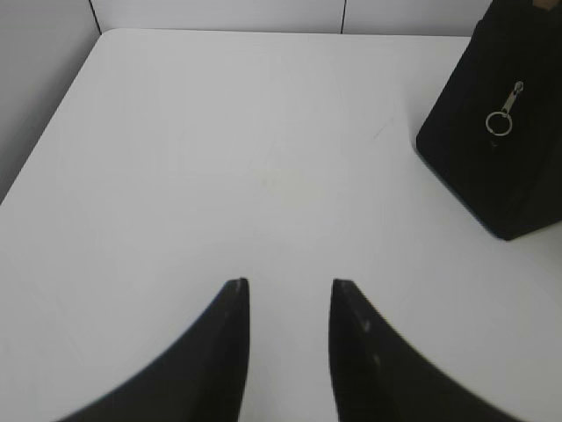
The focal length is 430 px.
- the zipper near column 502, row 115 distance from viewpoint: 0.41 m
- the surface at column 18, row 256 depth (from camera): 0.42 m
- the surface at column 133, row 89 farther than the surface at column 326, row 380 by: 0.27 m
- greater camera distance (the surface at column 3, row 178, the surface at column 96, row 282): The surface at column 3, row 178
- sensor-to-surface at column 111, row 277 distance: 0.40 m
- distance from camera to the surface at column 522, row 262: 0.42 m
